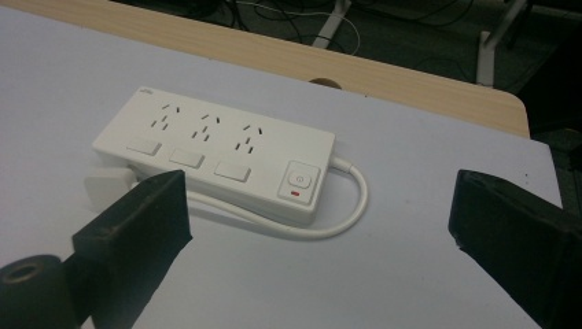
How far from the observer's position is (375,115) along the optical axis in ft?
1.09

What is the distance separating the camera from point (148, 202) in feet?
0.24

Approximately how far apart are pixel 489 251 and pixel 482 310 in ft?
0.64

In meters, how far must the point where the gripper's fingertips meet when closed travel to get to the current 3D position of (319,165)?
0.15

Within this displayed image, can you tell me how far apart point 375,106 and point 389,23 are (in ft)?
4.75

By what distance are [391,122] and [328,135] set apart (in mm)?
88

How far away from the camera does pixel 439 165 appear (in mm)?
297

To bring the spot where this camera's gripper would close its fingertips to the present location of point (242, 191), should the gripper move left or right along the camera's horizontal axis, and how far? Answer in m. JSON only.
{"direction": "left", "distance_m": 0.049}

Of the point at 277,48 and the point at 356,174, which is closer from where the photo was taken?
the point at 356,174

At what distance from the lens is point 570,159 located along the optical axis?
109.8cm

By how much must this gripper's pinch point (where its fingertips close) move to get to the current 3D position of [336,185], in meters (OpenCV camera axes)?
(0.035, 0.014, 0.169)

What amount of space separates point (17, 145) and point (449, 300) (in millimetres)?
426

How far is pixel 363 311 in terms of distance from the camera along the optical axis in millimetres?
223

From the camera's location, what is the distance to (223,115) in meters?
0.29

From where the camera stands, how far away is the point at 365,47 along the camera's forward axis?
144.1cm

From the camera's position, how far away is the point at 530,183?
0.29 m

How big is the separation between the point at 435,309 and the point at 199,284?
18.2 cm

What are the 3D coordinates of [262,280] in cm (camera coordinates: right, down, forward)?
(-2.2, 9.2, 23.4)

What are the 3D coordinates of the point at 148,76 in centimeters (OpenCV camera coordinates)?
(-17.3, -10.7, 36.2)

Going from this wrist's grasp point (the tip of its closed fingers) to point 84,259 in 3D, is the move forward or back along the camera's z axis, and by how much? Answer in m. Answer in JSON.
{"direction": "back", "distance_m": 0.053}

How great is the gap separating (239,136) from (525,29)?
1.93 meters

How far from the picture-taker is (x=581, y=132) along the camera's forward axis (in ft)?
3.70

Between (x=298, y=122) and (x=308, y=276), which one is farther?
(x=298, y=122)

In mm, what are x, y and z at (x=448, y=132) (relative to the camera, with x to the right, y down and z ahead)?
(170, -34, 320)

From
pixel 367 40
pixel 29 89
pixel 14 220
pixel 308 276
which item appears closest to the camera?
pixel 308 276

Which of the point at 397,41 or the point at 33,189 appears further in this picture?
the point at 397,41

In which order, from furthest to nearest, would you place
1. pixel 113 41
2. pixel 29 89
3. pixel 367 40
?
pixel 367 40
pixel 113 41
pixel 29 89
